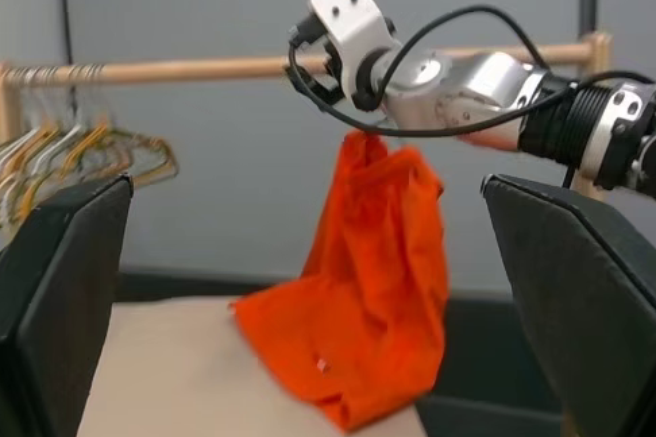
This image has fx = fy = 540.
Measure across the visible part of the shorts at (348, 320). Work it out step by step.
Actual size ≈ 25.8 cm
Edge pixels: (296, 398), (441, 185)
Apparent size = √((441 - 296)² + (398 - 185)²) = 258 px
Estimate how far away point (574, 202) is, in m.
0.08
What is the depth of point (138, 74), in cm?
69.3
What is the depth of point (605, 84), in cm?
34.7
